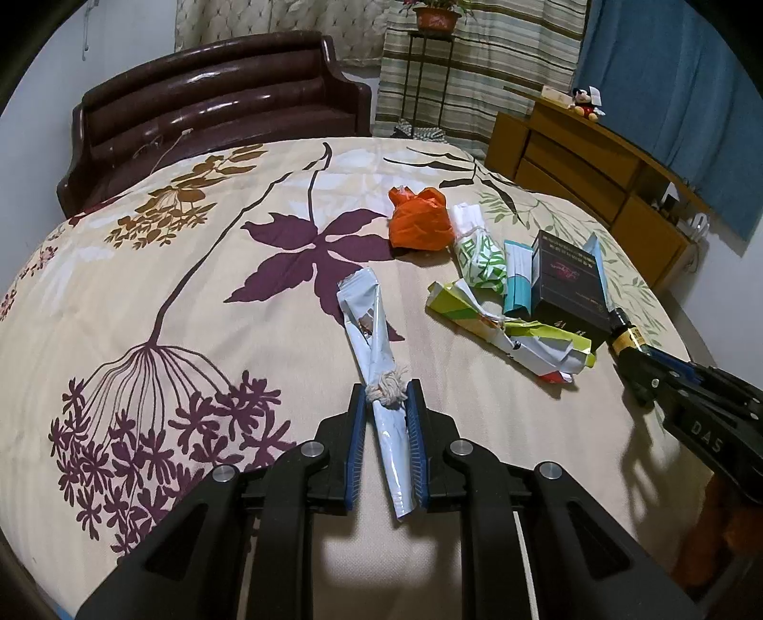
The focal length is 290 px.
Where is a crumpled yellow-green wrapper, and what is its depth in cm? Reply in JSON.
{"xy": [515, 334], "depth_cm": 14.0}
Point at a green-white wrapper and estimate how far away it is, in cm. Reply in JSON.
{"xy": [479, 258], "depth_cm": 15.6}
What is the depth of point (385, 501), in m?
0.099
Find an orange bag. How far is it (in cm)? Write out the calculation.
Position in the image: (420, 220)
Edges: (390, 219), (449, 218)
Size in pixels = sqrt((449 - 390)**2 + (219 - 218)**2) = 59 px
Physical size ~ 3.7 cm
Depth = focal length * physical size / size in pixels = 290 * 3.7 / 59 = 18.2 cm
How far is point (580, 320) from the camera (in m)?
0.144
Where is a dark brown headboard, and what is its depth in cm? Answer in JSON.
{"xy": [215, 119], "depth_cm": 124.2}
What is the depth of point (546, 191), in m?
1.294
